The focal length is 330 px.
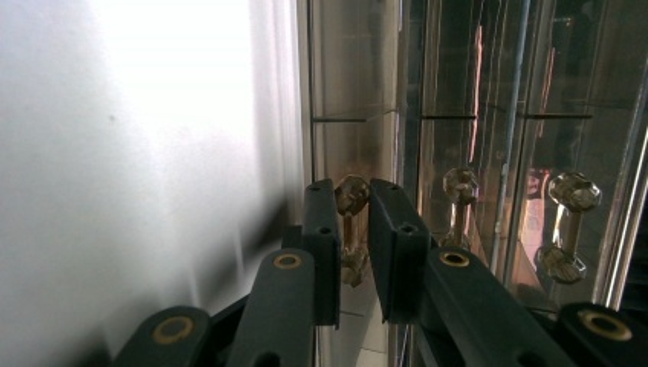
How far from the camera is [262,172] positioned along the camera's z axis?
0.092 meters

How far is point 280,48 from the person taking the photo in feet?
0.314

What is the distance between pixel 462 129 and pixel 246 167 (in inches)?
3.00

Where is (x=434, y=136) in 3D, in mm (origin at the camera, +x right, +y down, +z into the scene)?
(36, -15, 108)

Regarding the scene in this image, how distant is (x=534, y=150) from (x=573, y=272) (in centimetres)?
4.0

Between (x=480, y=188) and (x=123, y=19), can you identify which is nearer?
(x=123, y=19)

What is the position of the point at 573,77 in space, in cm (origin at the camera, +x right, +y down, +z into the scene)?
(7.8, -3.3, 10.3)

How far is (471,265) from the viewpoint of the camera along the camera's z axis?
6.6 centimetres

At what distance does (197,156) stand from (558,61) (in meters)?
0.110

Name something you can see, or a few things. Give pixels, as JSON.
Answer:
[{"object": "small clear drawer handle", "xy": [352, 201]}]

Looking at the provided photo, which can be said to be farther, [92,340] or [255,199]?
[255,199]

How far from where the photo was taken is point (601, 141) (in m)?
0.105

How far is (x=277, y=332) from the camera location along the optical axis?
0.049 metres

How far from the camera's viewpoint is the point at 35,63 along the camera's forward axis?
0.039m

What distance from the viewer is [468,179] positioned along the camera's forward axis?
0.340ft

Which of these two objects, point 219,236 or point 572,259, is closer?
point 219,236

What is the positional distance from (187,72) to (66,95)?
0.023 m

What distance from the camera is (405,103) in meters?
0.099
